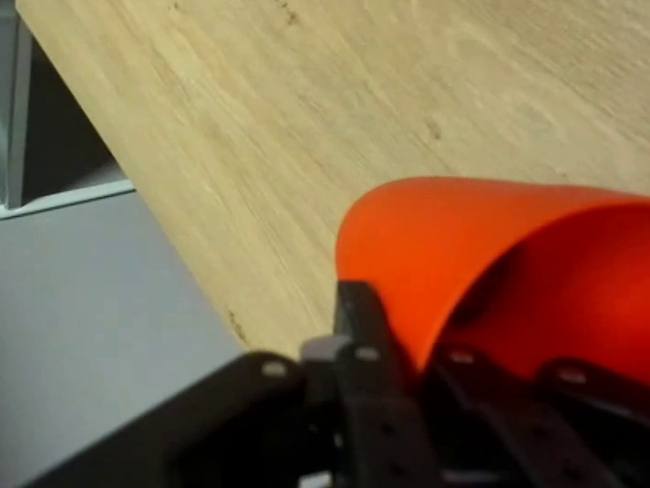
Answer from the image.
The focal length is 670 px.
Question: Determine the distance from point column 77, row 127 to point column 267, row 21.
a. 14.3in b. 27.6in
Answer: b. 27.6in

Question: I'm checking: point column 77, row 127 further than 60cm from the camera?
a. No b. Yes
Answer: b. Yes

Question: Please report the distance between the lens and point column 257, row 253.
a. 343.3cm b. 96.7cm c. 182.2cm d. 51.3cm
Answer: d. 51.3cm

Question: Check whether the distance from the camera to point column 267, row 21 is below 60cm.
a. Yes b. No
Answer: a. Yes

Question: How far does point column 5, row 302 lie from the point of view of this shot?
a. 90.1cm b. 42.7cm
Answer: a. 90.1cm

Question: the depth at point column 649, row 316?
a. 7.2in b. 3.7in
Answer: a. 7.2in

